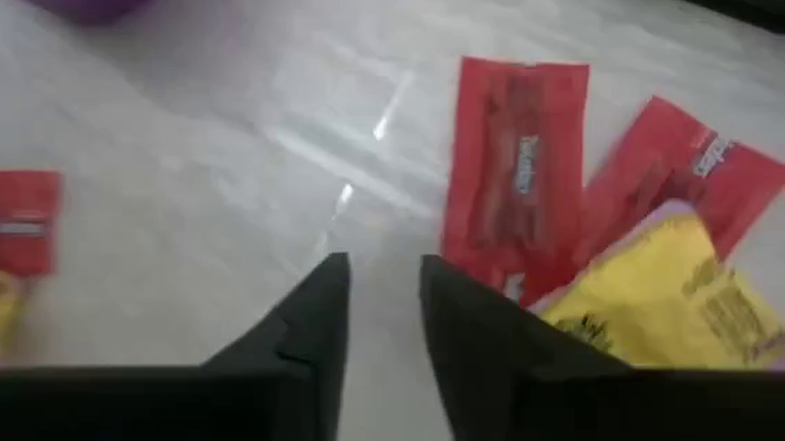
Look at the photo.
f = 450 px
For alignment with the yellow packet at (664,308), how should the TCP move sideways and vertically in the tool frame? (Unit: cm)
Move 10.7cm right and 4.1cm down.
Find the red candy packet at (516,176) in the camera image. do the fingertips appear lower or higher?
In the camera image, the fingertips appear lower than the red candy packet at (516,176).
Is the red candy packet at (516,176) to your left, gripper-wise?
no
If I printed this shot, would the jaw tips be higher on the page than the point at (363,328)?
Yes.
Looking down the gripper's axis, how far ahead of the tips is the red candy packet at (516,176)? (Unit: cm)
That'd be 8.3cm.
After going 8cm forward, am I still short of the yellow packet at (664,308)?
no
